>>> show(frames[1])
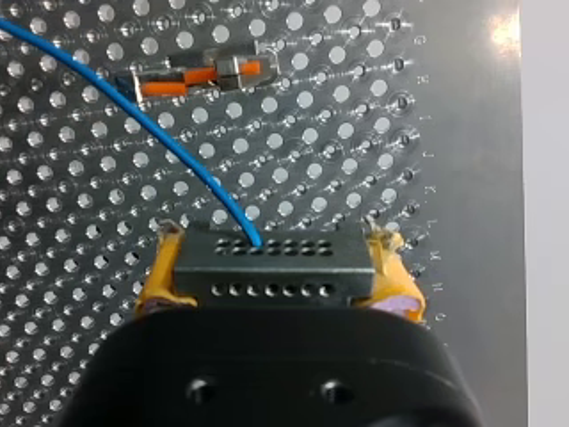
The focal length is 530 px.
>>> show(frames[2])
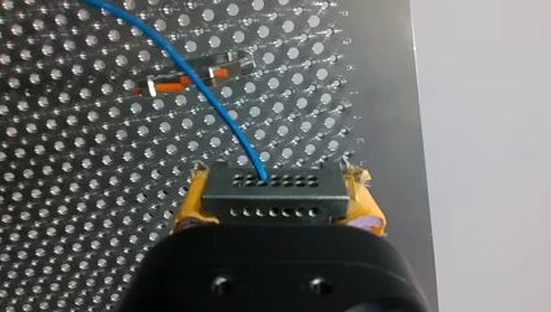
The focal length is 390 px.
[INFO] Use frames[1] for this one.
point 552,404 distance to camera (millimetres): 374
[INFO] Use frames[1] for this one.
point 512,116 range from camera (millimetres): 314
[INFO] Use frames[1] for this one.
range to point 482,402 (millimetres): 364
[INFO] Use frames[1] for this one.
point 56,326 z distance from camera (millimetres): 356
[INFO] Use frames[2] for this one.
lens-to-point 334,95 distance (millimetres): 338
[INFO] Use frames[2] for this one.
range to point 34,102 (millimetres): 341
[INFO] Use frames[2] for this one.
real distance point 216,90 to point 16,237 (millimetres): 251
